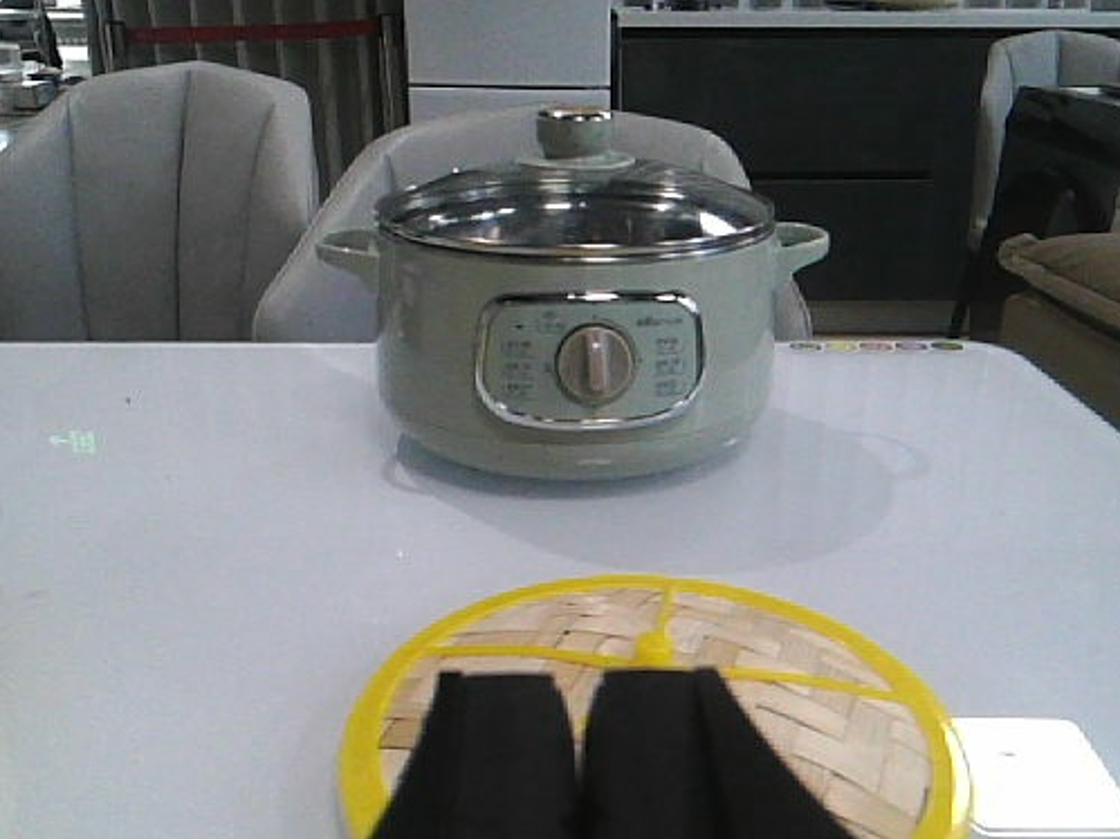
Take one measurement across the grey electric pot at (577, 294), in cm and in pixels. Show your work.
True size ≈ 25.1 cm
Edges: (378, 205), (756, 411)
Apparent size = √((756 − 378)² + (411 − 205)²) = 430 px
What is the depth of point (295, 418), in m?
0.725
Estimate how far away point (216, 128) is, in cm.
142.7
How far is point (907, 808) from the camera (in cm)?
35.4
